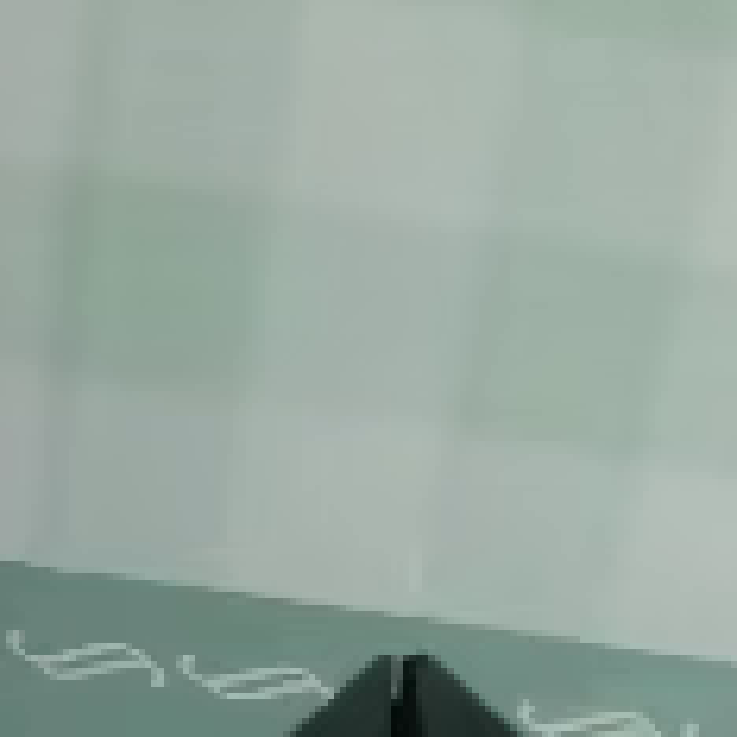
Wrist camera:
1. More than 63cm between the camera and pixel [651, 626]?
No
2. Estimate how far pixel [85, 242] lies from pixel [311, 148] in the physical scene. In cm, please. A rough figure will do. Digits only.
5
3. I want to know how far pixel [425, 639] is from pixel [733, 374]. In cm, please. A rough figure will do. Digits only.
8
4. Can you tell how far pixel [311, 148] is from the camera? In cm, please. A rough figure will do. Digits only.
28
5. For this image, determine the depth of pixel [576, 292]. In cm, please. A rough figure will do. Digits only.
29
